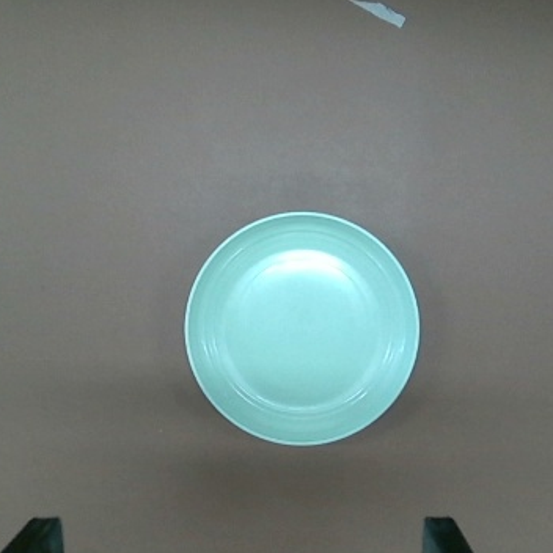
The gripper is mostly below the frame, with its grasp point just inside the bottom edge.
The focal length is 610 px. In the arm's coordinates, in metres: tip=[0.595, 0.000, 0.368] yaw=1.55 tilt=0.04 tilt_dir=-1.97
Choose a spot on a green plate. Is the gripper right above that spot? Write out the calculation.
Green plate: pixel (300, 324)
Where the gripper would land: (287, 340)
Offset right in the picture ≈ 0.012 m
Offset up in the picture ≈ 0.013 m
Picture right, in the arm's axes = (cos(yaw), sin(yaw)) = (cos(1.55), sin(1.55)) = (0.021, 1.000)
Picture up, in the arm's axes = (-sin(yaw), cos(yaw)) = (-1.000, 0.021)
Move = offset right × picture right + offset up × picture up = 0.012 × (0.021, 1.000) + 0.013 × (-1.000, 0.021) = (-0.013, 0.012) m
New position = tip + move = (0.595, 0.000) + (-0.013, 0.012) = (0.582, 0.012) m
Length of the move = √((-0.013)² + 0.012²) = 0.018 m
Lined up (within 0.02 m)? 0.018 < 0.02, so yes
